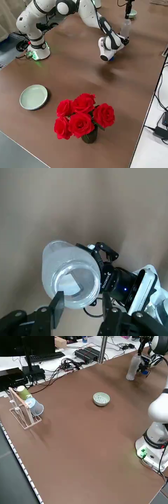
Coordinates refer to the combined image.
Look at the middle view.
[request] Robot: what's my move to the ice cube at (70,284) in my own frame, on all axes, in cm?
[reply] 2.0 cm left, 0.5 cm up, 2.9 cm forward
